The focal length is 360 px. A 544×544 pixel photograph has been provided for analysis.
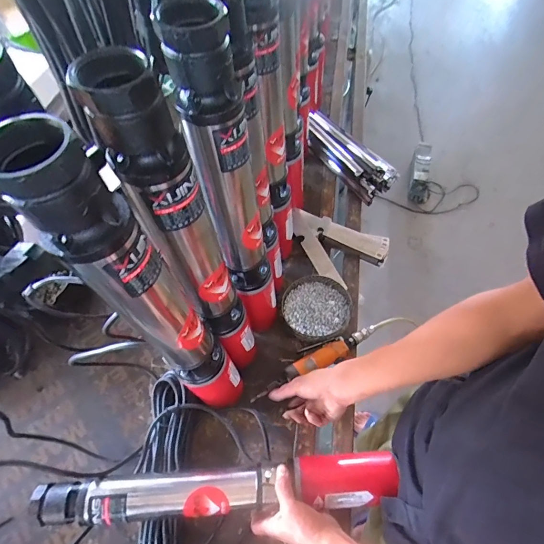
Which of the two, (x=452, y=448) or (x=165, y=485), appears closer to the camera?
(x=452, y=448)

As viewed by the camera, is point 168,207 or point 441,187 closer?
point 168,207

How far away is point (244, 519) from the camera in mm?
538

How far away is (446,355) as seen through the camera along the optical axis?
43.2 centimetres

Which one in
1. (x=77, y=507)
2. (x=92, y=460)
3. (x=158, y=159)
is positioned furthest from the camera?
(x=92, y=460)

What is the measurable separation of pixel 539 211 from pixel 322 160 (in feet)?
2.232

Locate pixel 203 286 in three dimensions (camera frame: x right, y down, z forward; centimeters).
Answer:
(-8.0, 2.0, 44.0)

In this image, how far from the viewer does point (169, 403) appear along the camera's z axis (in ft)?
1.984

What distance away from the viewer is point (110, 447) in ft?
2.041

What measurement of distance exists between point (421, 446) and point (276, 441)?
0.873 feet

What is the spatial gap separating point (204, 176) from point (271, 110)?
0.654 feet

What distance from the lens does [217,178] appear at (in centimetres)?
40.9

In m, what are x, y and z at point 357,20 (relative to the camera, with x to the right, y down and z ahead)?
(0.326, -0.926, 1.397)

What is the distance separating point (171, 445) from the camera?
1.869 ft

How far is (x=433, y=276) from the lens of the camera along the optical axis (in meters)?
1.989

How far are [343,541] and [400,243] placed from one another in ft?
5.611

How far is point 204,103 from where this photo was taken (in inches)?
13.23

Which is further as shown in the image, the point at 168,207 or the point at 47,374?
the point at 47,374

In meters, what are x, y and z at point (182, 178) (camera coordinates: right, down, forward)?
(-0.074, -0.078, 0.322)

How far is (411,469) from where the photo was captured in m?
0.441

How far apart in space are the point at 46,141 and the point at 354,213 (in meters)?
0.730

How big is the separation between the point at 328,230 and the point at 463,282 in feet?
4.950

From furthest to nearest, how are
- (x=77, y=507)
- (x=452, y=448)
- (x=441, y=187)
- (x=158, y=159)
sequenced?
(x=441, y=187), (x=77, y=507), (x=452, y=448), (x=158, y=159)
